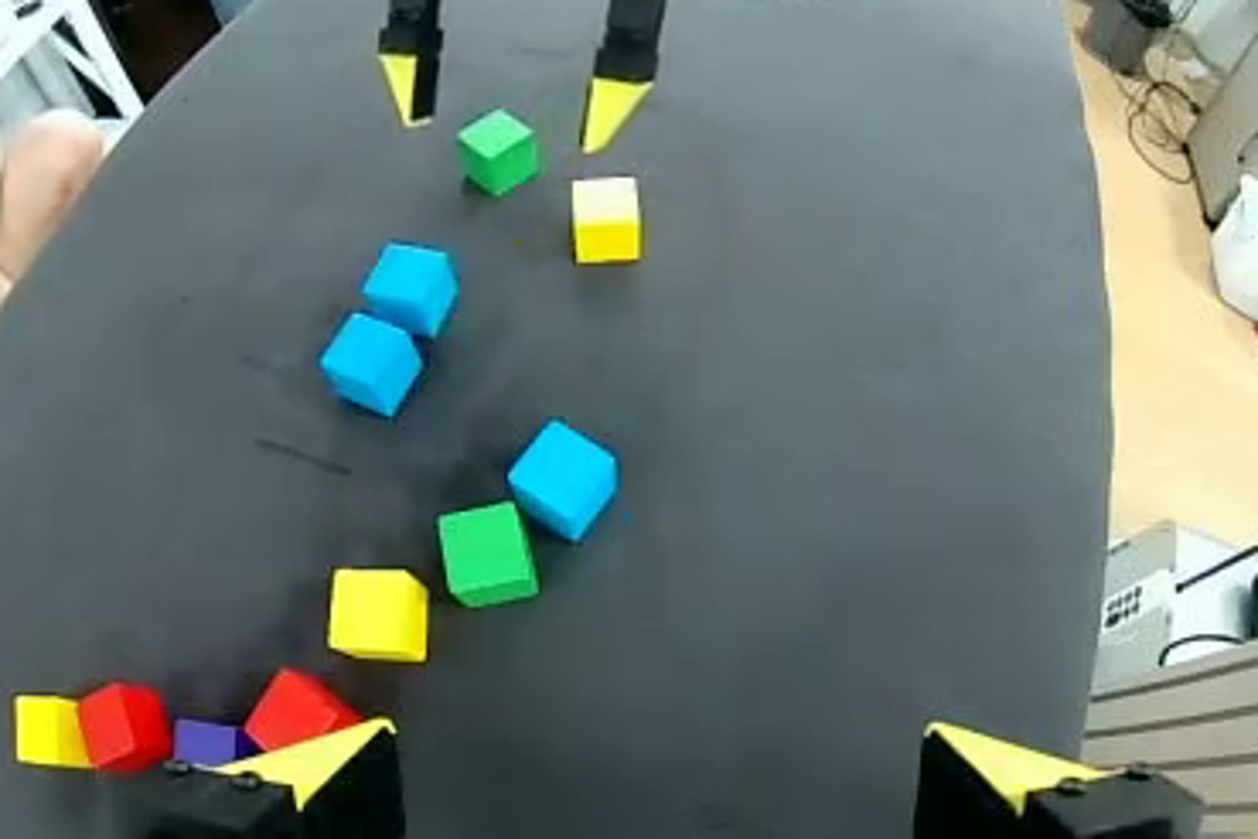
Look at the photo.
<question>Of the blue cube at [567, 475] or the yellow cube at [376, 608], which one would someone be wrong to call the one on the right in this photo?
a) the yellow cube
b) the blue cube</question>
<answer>a</answer>
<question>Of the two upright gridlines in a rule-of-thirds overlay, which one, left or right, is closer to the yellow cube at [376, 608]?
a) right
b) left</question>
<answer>b</answer>
